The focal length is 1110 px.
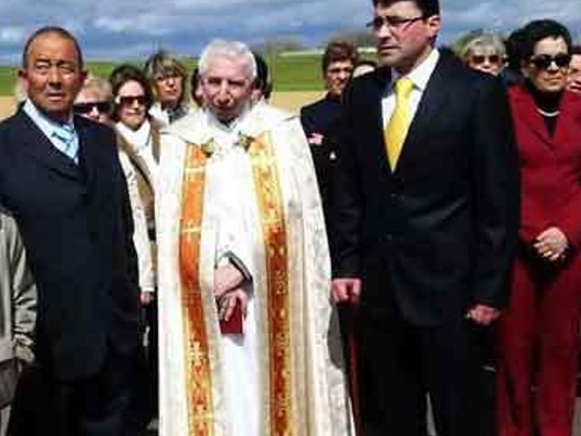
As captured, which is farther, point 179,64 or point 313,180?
point 179,64

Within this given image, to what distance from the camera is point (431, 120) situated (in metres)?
4.12

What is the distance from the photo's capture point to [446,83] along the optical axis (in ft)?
13.6

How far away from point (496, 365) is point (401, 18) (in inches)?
82.5

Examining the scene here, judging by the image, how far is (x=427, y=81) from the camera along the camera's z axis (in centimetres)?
416

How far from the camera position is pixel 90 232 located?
416cm

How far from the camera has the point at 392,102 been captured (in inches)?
168

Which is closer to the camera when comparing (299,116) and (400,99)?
(400,99)

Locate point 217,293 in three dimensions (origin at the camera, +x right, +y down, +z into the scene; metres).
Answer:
(-0.29, 0.31, 4.51)

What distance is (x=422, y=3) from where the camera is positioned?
4.09 metres

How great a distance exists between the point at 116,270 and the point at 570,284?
2.21 metres

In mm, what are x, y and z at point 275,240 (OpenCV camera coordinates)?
(-63, 93, 4527)

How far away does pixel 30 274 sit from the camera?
11.8ft

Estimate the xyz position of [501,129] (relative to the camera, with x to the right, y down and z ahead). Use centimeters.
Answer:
(79, -33, 418)

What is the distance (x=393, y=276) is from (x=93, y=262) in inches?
44.9

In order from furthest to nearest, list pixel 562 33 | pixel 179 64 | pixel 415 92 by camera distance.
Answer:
1. pixel 179 64
2. pixel 562 33
3. pixel 415 92

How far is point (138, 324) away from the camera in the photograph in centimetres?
448

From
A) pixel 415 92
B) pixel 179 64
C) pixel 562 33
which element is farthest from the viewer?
pixel 179 64

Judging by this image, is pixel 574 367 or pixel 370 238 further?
pixel 574 367

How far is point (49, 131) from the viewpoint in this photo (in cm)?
413

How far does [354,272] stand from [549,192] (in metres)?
1.24

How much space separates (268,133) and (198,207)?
41cm

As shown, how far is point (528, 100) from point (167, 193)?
5.73 ft
